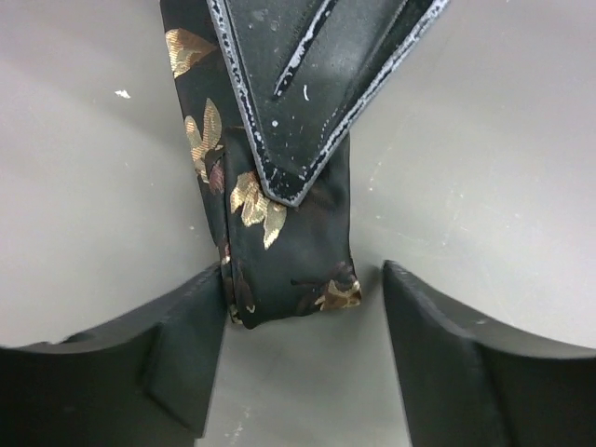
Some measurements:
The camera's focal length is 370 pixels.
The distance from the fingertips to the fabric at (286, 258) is 0.7 in.
